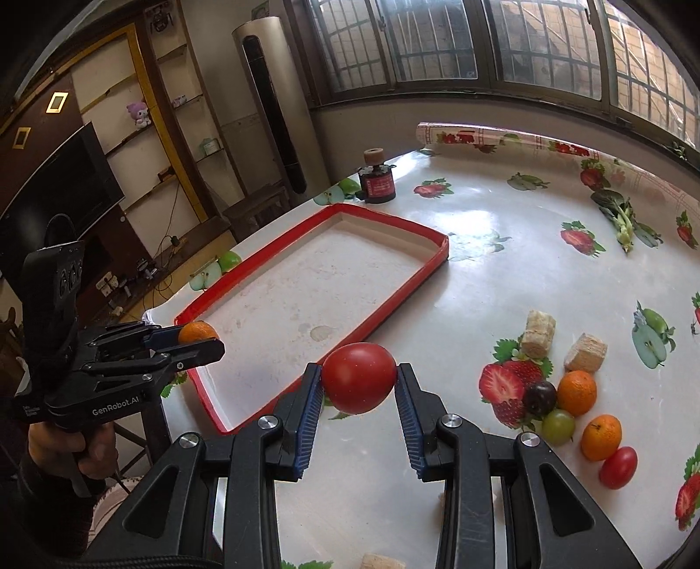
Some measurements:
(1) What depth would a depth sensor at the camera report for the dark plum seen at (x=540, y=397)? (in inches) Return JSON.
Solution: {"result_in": 6.0}
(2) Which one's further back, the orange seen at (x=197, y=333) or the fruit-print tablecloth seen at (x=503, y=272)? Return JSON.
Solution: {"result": "fruit-print tablecloth"}
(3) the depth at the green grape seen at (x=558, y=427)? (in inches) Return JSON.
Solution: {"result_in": 5.3}
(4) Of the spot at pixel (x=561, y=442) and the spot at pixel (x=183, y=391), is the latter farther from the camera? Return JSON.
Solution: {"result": true}
